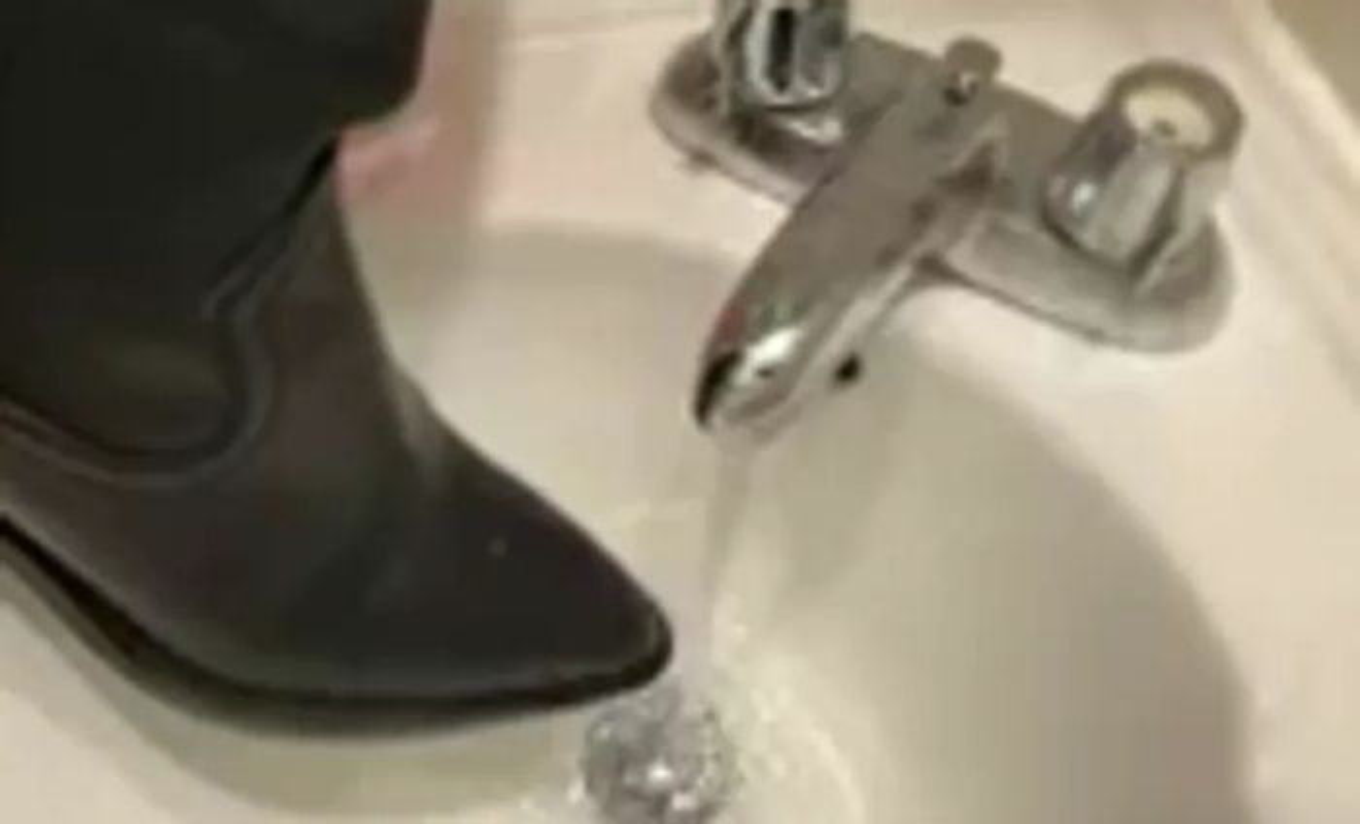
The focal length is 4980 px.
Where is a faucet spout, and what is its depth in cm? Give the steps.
Location: (855, 247)
Edge pixels: (715, 430), (999, 57)
Apparent size = √((999 − 715)² + (430 − 57)²) = 469 px
Real size ≈ 11.2 cm
Distance from the camera = focal length × real size ÷ apparent size = 4980 × 11.2 ÷ 469 = 118.9 cm
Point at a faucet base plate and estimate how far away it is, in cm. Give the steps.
Location: (1011, 206)
Edge pixels: (669, 67), (1221, 315)
Apparent size = √((1221 − 669)² + (315 − 67)²) = 605 px
Real size ≈ 15.2 cm
Distance from the camera = focal length × real size ÷ apparent size = 4980 × 15.2 ÷ 605 = 125.1 cm
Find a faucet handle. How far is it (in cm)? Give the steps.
Location: (1147, 166)
Edge pixels: (1088, 253), (1211, 74)
Apparent size = √((1211 − 1088)² + (253 − 74)²) = 217 px
Real size ≈ 5.4 cm
Distance from the camera = focal length × real size ÷ apparent size = 4980 × 5.4 ÷ 217 = 123.9 cm
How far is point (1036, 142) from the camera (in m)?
1.25
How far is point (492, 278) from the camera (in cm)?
127.6
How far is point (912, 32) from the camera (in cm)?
131.4
